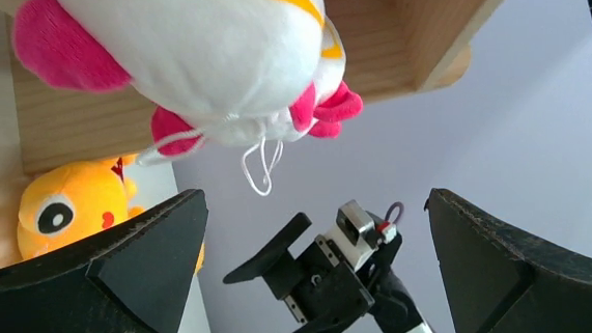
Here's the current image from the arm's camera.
Swinging the camera right or left: which one points it more at the yellow toy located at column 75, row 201? Return JSON.
Answer: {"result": "left"}
Which side should I shove the yellow toy from, left or right, so it slides out of the frame across the closer side edge? Return JSON.
Answer: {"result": "right"}
